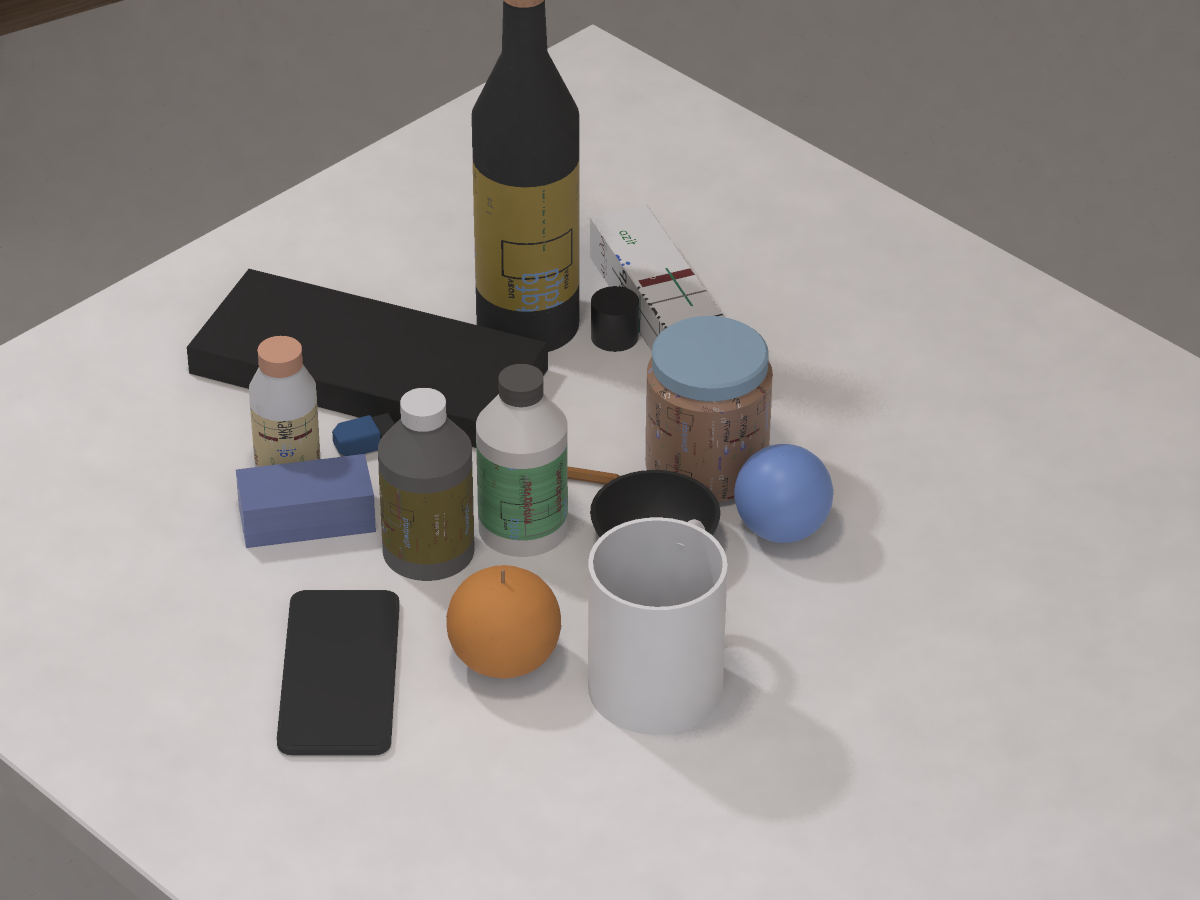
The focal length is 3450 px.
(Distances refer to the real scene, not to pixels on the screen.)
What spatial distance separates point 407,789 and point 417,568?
7.78 inches

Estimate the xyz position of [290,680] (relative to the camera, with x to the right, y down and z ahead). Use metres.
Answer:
(-0.201, 0.150, 2.245)

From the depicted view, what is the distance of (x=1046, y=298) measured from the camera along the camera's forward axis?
2576mm

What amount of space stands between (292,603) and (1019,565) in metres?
0.49

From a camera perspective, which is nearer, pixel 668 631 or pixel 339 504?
pixel 668 631

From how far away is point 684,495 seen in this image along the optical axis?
93.48 inches

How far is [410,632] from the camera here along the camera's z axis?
2292 millimetres

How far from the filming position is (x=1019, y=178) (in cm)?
388.1

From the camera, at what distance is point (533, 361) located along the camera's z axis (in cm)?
247.3

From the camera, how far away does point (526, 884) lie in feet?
6.95

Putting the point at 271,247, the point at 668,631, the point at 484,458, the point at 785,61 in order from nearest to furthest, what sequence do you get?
the point at 668,631 < the point at 484,458 < the point at 271,247 < the point at 785,61

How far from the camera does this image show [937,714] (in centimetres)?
223.4

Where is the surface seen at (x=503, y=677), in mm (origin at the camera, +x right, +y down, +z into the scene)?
(-63, 148, 2238)

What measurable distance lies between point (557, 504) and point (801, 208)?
0.44 m

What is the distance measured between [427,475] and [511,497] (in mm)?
71

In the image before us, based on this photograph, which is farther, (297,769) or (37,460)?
(37,460)

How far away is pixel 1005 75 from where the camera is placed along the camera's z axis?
4.04m
